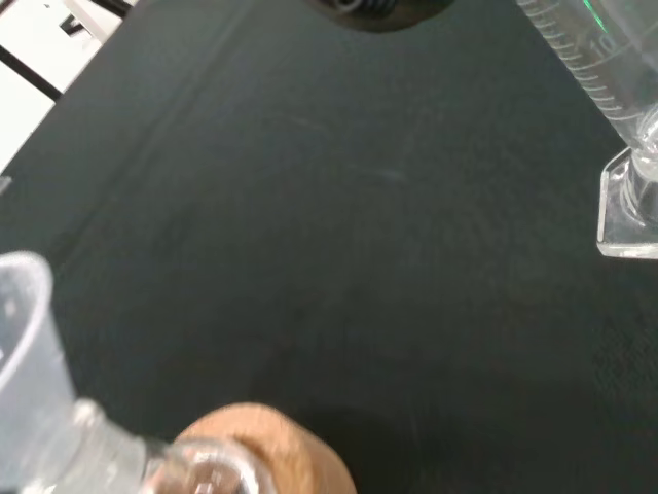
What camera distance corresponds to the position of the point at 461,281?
0.808 feet

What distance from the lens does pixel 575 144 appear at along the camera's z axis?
0.844 ft

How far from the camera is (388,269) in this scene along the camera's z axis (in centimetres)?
27.1

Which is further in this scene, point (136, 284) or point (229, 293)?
point (136, 284)

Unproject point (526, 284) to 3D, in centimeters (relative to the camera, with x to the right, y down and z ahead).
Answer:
(7.1, 1.3, 23.0)

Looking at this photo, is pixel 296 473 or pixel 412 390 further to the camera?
pixel 412 390

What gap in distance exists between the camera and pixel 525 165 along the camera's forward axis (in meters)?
0.265

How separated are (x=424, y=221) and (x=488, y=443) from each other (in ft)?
0.345

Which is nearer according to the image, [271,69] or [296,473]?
[296,473]

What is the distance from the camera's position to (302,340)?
0.900ft

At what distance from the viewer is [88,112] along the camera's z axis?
1.983 feet

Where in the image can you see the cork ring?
[262, 453]

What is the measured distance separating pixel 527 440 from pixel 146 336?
21.4 cm

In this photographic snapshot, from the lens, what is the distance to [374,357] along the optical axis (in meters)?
0.248

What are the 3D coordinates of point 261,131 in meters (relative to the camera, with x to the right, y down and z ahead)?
(-0.045, -0.075, 0.403)

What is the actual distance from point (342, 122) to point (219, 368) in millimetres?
155

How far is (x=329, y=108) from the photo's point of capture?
37.6 centimetres

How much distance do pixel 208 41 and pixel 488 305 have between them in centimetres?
40.7
